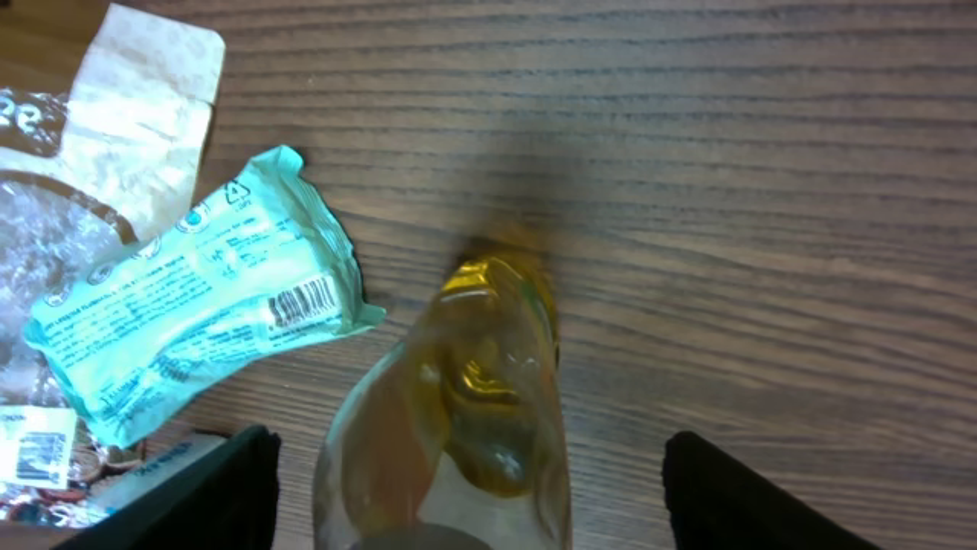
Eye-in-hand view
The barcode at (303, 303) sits 7 inches from the camera.
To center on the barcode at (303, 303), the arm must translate left.
